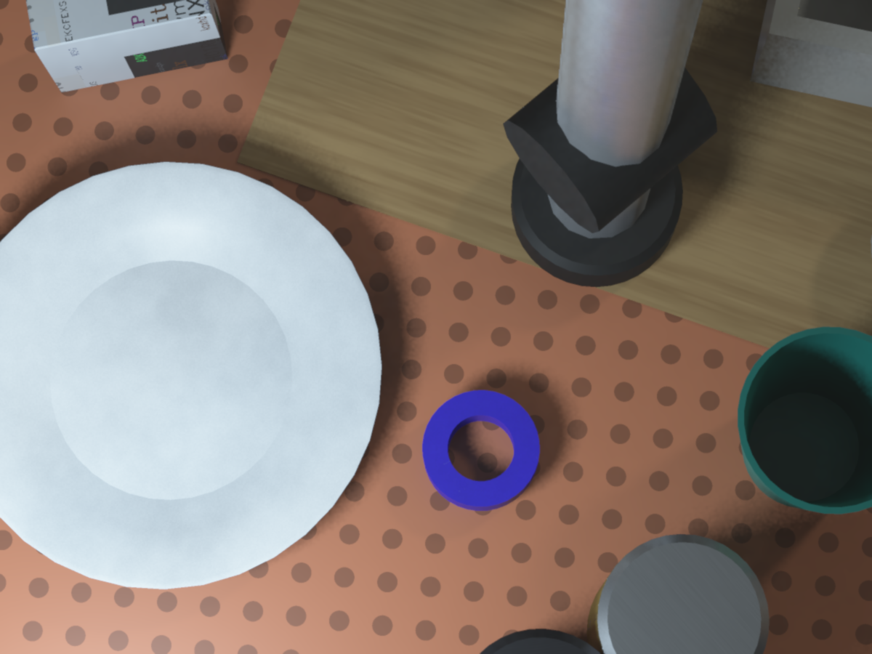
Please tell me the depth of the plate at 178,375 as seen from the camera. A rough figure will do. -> ~109 cm.
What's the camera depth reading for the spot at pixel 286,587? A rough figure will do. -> ~107 cm.
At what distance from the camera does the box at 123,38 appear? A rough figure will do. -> ~106 cm.
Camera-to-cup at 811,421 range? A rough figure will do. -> ~107 cm.
